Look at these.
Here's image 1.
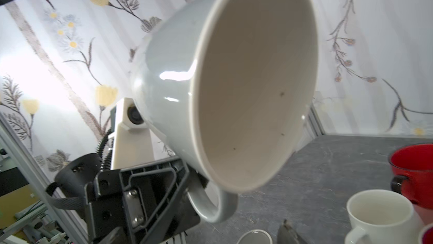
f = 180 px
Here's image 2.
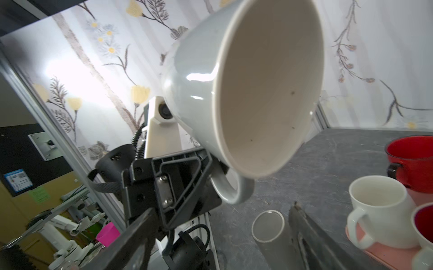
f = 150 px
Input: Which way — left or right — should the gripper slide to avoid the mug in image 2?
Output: Left
